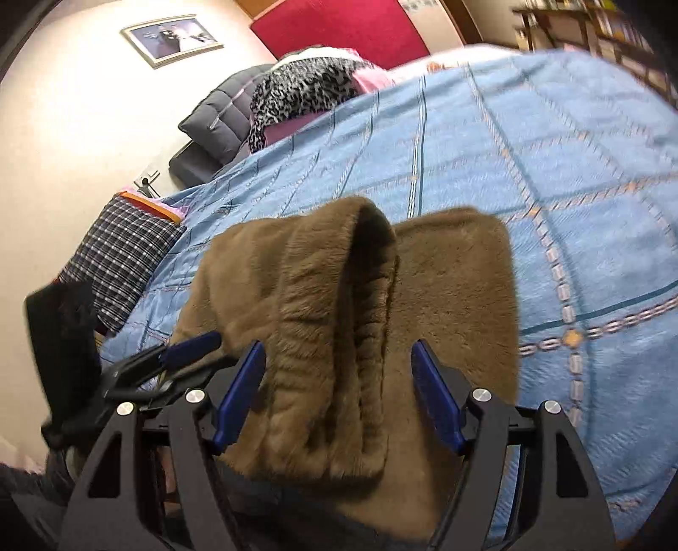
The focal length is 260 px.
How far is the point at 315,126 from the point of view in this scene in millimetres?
653

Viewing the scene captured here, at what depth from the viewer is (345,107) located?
61.4cm

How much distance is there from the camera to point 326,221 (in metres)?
0.142

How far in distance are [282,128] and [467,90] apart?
0.881 meters

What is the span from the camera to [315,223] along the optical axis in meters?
0.143

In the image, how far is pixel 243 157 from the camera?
1.409 metres

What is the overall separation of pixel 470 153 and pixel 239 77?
2.194 metres

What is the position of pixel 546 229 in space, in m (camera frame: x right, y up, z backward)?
(0.180, 0.041, -0.166)

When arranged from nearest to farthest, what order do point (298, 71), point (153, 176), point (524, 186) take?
1. point (524, 186)
2. point (298, 71)
3. point (153, 176)

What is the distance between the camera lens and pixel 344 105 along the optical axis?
61.9cm

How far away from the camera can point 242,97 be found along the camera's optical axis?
1.551m

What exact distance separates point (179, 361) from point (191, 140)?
1.665 m

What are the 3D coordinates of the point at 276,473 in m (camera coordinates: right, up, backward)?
(-0.026, -0.086, -0.089)

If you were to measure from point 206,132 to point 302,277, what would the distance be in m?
1.589

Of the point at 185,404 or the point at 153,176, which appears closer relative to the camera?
the point at 185,404

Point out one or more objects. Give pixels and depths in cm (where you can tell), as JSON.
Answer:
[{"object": "plaid pillow", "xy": [123, 254], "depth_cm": 64.3}, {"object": "pants", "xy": [449, 275]}]

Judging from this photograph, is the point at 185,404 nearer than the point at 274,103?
Yes

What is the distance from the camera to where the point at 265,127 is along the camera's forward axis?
1.058 metres
